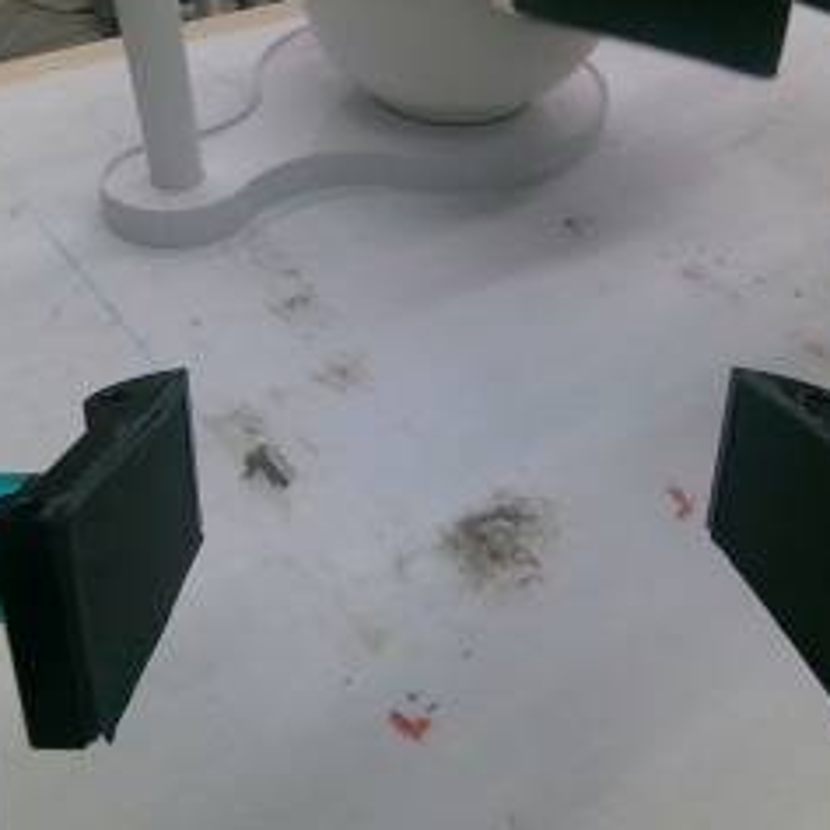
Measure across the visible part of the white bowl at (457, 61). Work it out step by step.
Physical size ≈ 10.6 cm
Edges: (327, 56), (586, 56)
Apparent size = 586 − 327 = 259 px
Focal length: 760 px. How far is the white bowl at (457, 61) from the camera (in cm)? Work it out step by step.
Depth = focal length × physical size ÷ apparent size = 760 × 10.6 ÷ 259 = 31.1 cm
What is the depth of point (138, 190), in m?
0.291
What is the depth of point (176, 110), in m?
0.274
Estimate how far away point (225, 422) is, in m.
0.230
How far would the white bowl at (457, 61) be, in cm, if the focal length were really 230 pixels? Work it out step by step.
Depth = focal length × physical size ÷ apparent size = 230 × 10.6 ÷ 259 = 9.4 cm
